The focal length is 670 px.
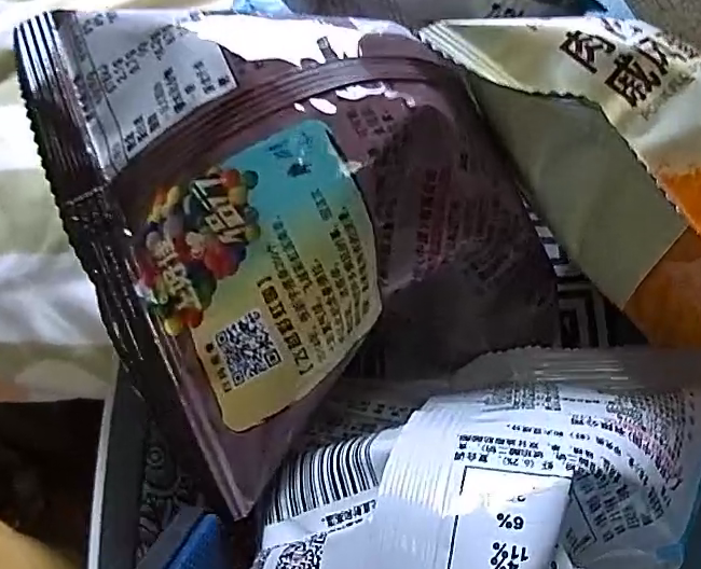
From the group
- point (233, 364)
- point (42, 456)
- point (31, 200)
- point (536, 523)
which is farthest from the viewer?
point (42, 456)

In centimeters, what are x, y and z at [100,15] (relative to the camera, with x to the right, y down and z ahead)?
(-5.5, -5.7, 12.8)

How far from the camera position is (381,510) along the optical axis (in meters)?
0.086

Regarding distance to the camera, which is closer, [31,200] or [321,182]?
[321,182]

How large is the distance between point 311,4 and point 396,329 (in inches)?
4.61

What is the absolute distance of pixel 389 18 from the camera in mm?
171

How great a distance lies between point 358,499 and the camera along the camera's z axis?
0.090 m

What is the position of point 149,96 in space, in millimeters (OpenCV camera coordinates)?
(-39, -36, 121)

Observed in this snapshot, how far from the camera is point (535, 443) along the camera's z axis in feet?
0.303

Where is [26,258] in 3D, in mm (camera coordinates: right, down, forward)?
(-248, -24, 464)

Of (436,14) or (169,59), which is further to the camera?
(436,14)

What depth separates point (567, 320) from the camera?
0.152 metres

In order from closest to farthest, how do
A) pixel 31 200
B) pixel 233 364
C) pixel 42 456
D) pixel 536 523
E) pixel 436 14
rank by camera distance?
pixel 536 523 < pixel 233 364 < pixel 436 14 < pixel 31 200 < pixel 42 456

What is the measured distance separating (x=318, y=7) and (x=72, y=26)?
90 millimetres

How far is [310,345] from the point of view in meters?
0.110

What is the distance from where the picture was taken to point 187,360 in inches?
4.35

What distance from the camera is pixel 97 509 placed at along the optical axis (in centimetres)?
12.1

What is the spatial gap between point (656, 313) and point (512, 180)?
40 millimetres

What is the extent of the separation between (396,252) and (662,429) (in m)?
0.059

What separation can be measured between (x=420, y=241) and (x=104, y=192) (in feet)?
0.201

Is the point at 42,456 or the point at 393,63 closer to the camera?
the point at 393,63

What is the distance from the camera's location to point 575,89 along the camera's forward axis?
0.395 feet

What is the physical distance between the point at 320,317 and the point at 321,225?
15 mm
